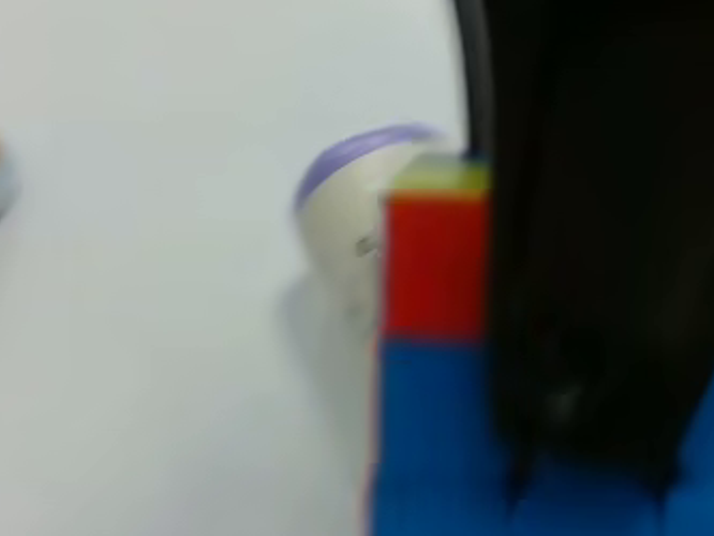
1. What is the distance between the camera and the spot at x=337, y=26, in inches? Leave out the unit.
20.2
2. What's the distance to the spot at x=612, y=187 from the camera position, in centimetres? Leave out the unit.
14.8
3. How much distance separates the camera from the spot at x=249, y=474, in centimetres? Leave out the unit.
45.5
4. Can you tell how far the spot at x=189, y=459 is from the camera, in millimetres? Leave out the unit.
462
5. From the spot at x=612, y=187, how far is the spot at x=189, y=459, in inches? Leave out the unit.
13.2
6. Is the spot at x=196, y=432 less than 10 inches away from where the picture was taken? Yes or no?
no
